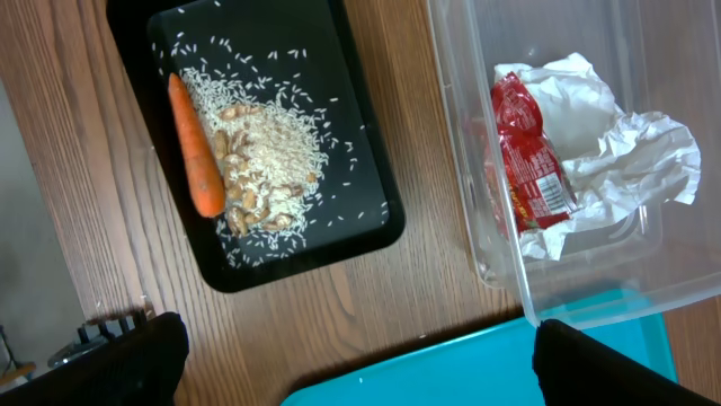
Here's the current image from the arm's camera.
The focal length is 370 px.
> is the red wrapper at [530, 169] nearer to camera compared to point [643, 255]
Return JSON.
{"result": true}
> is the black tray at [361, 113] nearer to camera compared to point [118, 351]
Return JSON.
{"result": false}
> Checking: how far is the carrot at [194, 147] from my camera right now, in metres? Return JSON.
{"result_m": 0.323}
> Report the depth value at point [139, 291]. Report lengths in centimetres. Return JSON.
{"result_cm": 35.9}
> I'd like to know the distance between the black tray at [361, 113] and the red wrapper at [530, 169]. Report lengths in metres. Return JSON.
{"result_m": 0.159}
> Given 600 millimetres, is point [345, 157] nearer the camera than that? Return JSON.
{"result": true}
